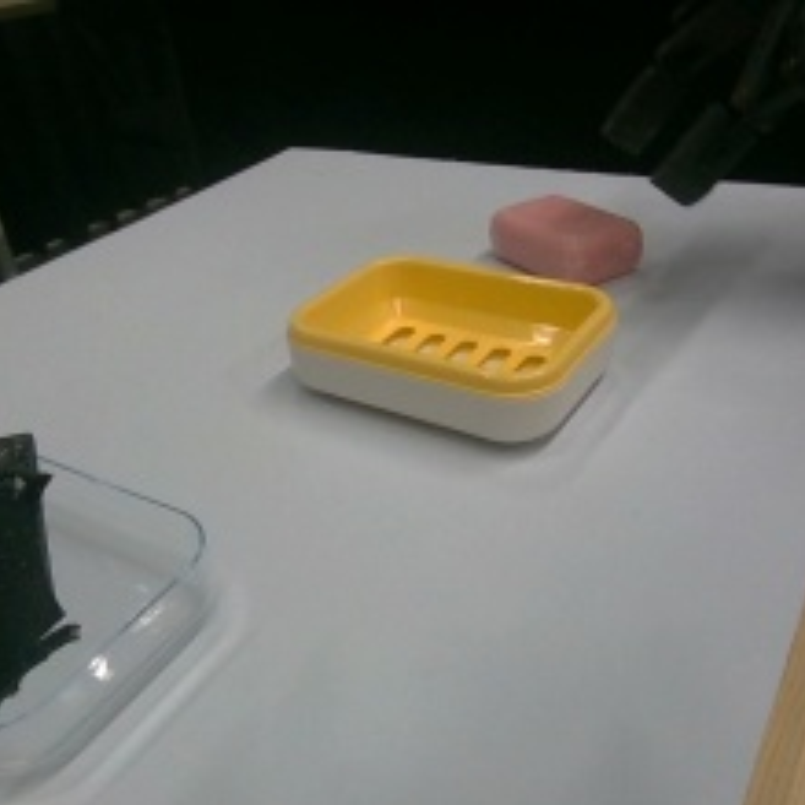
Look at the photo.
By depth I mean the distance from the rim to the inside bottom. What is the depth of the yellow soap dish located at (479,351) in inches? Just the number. 1.0
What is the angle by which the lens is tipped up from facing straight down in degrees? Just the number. 59
